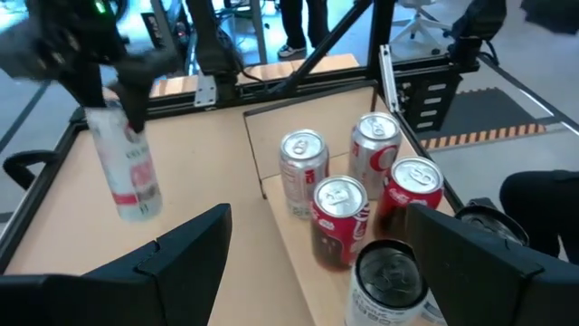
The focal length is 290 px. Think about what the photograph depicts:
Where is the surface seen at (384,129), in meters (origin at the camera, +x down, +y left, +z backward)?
(-0.049, -0.121, -0.386)

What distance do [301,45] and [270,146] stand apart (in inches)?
77.09

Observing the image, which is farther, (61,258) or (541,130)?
(541,130)

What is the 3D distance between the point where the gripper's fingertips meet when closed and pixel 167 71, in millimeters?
299

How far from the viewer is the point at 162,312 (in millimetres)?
61

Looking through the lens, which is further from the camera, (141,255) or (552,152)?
(552,152)

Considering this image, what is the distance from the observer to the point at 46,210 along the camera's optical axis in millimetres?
554

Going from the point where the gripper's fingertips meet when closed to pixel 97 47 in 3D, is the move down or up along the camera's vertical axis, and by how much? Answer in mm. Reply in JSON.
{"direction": "up", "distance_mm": 132}

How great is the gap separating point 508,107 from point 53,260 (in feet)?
7.718

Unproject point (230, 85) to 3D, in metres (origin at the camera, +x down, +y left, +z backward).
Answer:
(-0.194, 0.149, -0.702)

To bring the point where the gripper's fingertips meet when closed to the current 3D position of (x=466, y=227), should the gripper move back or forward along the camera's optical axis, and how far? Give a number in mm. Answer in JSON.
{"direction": "back", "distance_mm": 28}

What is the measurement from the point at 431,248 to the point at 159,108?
76.6cm

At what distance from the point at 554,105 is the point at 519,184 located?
151.5cm

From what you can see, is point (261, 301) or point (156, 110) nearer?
point (261, 301)

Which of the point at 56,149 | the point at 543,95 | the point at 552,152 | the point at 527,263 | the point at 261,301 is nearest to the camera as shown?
the point at 527,263

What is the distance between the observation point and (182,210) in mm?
536

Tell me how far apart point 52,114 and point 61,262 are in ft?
7.355

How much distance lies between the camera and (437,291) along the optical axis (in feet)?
0.287

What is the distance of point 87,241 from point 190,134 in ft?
0.980

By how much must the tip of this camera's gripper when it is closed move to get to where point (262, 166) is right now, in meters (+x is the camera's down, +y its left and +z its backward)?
(-0.020, 0.068, -0.465)

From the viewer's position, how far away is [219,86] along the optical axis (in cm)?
70.0

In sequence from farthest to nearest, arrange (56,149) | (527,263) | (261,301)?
(56,149)
(261,301)
(527,263)

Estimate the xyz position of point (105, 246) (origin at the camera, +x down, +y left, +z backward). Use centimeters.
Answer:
(13.6, 31.7, -49.3)

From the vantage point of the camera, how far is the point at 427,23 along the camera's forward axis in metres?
2.535

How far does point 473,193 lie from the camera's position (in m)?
1.435

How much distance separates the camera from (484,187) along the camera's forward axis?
145.4cm

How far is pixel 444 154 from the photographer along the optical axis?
5.345 feet
